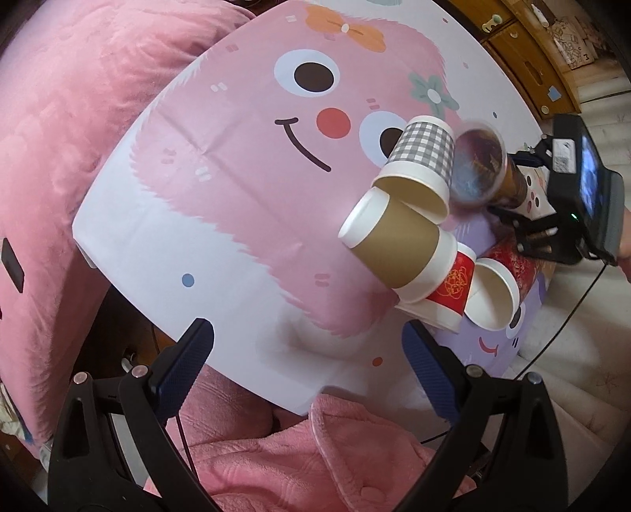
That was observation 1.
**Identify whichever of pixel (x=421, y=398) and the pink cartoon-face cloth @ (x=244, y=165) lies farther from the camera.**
Pixel (x=421, y=398)

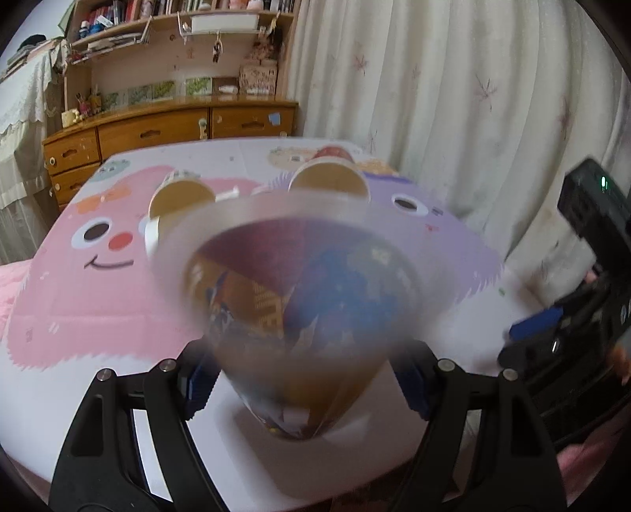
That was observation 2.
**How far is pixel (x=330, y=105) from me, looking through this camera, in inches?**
28.6 inches

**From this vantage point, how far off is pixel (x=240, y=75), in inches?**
44.4 inches

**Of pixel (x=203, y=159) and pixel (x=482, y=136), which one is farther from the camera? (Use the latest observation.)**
Pixel (x=203, y=159)

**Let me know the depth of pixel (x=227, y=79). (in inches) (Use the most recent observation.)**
46.0 inches

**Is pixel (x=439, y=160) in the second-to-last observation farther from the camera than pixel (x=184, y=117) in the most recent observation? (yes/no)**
No

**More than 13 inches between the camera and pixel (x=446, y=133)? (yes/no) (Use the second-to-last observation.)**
No

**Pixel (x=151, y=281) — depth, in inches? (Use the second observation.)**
8.0 inches

